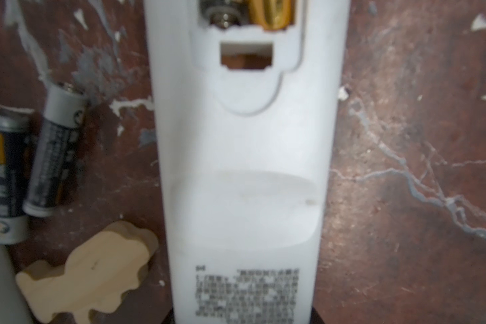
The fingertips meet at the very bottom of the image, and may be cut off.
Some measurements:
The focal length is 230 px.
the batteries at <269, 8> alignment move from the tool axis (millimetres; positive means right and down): 7, -100
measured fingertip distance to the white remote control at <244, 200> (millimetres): 58
